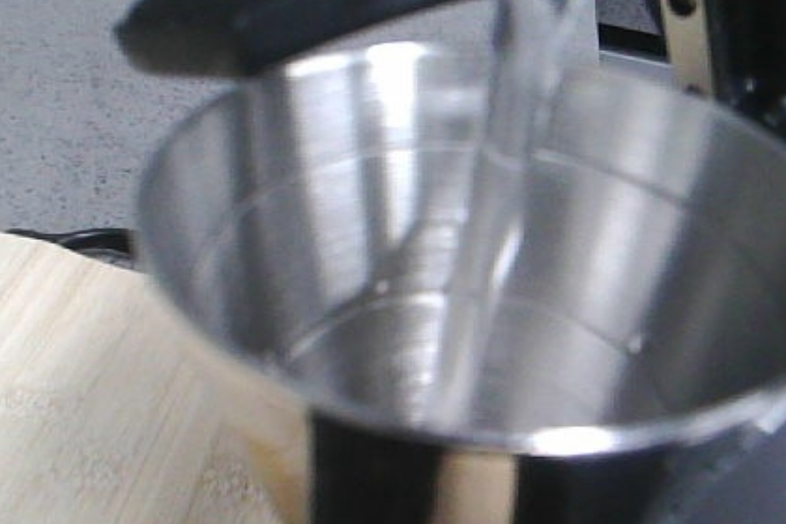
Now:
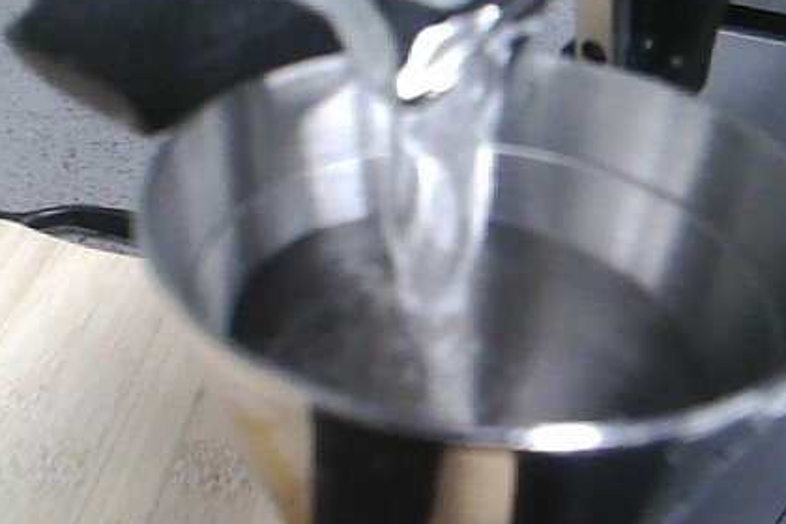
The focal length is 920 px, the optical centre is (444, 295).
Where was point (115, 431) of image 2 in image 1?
[148, 441]
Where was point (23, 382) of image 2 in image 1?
[61, 393]
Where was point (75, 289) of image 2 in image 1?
[110, 307]
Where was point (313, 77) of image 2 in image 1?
moved
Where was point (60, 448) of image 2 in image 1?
[97, 456]
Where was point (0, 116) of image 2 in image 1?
[35, 143]
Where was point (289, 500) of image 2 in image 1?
on the gripper
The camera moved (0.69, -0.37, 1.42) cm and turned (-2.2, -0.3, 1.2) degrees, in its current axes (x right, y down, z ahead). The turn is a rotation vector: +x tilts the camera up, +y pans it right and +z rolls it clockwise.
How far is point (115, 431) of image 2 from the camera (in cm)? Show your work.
Same point in image 1: (148, 441)
Lens distortion: small
With the camera's turn undone = (148, 441) rotated by (2.2, 0.3, -1.2) degrees = (158, 411)
Disparity in x = 158 - 115 = 43 px
Pixels from centre = 158 - 444 = -286 px
Depth = (focal length · move right - pixels from centre · move ahead) / disparity = (920 · 0.69 - (-286) · 1.42) / 43 = (634.8 - (-406.12)) / 43 = 1040.92 / 43 = 24.2 cm
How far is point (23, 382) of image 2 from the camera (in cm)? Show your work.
Same point in image 1: (61, 393)
Lens distortion: small
With the camera's turn undone = (61, 393) rotated by (2.2, 0.3, -1.2) degrees = (70, 365)
Disparity in x = 70 - 23 = 47 px
Pixels from centre = 70 - 444 = -374 px
Depth = (focal length · move right - pixels from centre · move ahead) / disparity = (920 · 0.69 - (-374) · 1.42) / 47 = (634.8 - (-531.08)) / 47 = 1165.88 / 47 = 24.8 cm
